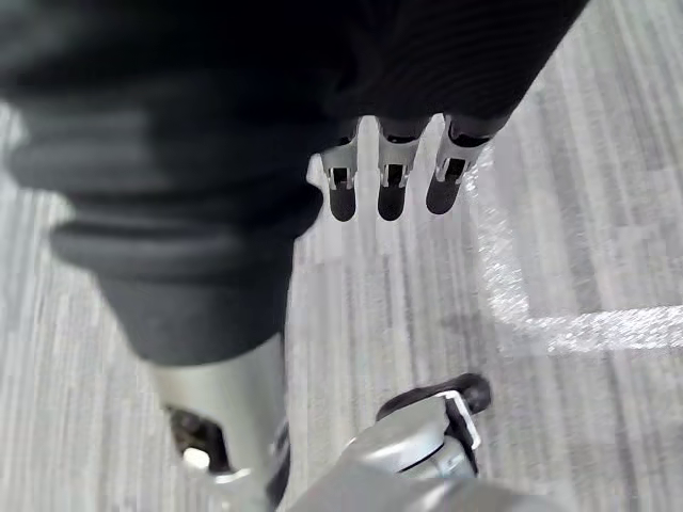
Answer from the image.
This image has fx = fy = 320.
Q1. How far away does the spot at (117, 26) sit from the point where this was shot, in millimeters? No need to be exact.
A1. 42 mm.

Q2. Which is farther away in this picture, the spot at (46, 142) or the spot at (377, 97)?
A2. The spot at (377, 97).

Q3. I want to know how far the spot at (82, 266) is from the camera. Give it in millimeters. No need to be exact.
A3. 60 mm.

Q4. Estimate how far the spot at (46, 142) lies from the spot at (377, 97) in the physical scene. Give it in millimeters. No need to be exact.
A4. 66 mm.

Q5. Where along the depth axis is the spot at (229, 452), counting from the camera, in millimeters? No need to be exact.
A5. 72 mm.

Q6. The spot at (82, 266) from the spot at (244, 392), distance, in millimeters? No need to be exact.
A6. 39 mm.

